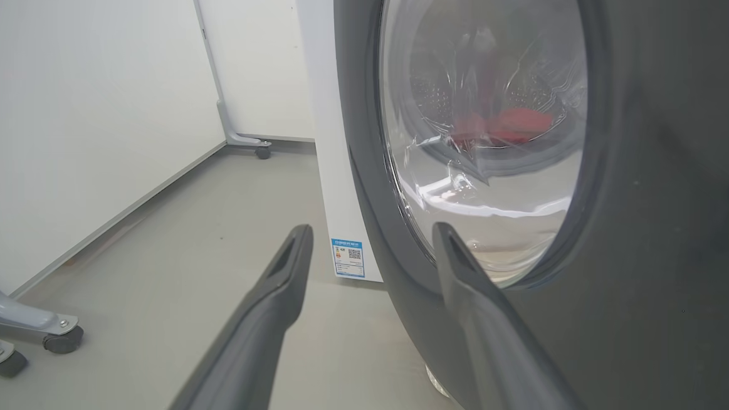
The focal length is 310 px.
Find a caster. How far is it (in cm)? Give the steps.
Location: (58, 343)
Edge pixels: (44, 348), (82, 336)
Apparent size = √((82 - 44)² + (348 - 336)²) = 40 px
Actual size ≈ 6.9 cm
Distance = focal length · actual size / apparent size = 310 · 6.9 / 40 = 53.5 cm
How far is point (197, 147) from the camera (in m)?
1.09
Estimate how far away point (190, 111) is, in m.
1.04
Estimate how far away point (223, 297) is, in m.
0.65
